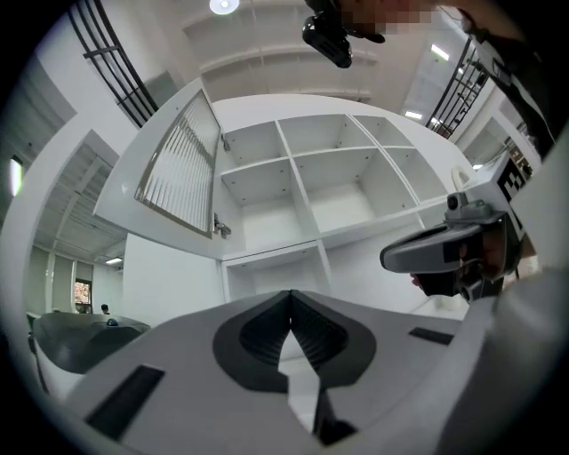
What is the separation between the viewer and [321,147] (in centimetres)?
79.1

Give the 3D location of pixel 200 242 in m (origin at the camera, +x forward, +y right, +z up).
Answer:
(0.269, -0.194, -0.037)

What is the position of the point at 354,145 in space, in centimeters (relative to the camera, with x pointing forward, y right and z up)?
(62.8, 36.9, 44.4)

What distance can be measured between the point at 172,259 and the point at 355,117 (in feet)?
4.293

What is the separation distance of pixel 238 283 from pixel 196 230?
0.215 metres

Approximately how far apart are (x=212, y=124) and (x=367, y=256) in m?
0.888

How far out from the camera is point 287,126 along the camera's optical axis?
2.029 ft

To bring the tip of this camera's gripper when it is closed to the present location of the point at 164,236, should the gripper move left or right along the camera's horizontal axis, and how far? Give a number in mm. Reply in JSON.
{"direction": "left", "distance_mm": 207}

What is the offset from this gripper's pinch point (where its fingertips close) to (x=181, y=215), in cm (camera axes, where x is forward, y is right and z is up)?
(11.9, -22.0, 7.4)

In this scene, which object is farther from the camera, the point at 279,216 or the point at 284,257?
the point at 279,216

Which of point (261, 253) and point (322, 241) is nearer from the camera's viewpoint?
point (261, 253)

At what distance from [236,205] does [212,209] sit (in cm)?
24.8

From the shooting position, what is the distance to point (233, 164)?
0.659 meters

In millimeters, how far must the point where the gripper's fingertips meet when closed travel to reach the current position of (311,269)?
484

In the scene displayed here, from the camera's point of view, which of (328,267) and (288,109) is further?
(288,109)

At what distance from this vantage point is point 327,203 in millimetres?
657

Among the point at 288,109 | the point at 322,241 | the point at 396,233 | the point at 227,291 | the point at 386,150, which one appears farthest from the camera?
the point at 288,109

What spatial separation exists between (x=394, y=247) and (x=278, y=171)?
49.3 cm

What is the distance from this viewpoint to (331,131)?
0.682 m

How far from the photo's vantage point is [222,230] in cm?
39.1

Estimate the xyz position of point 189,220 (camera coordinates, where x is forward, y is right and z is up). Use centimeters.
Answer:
(25.2, -21.0, 1.1)

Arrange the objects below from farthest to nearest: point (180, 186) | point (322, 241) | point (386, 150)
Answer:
point (386, 150)
point (322, 241)
point (180, 186)

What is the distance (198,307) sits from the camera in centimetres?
50.9

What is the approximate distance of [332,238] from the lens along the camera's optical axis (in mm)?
396

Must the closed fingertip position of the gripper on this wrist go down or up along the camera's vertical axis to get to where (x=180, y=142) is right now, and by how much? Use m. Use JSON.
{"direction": "up", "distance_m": 0.253}

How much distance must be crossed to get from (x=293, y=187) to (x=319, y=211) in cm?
19.1

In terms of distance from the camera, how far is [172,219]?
0.200 meters
